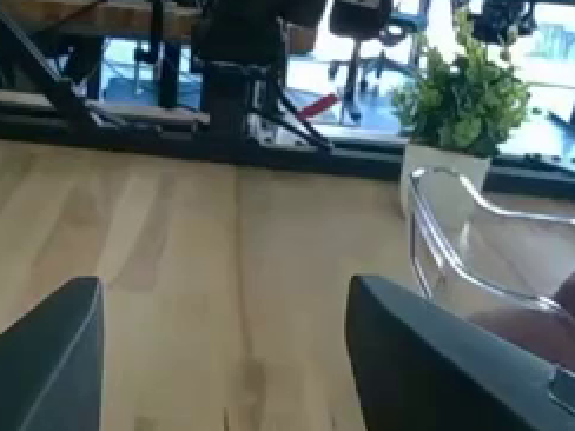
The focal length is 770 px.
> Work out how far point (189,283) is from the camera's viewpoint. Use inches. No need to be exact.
20 in.
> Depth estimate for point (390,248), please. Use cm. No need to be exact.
62 cm.
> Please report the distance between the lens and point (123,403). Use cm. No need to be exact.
38 cm.
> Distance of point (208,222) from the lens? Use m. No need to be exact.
0.62 m.
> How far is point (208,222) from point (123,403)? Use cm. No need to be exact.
25 cm.
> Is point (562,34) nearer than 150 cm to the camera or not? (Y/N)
N.
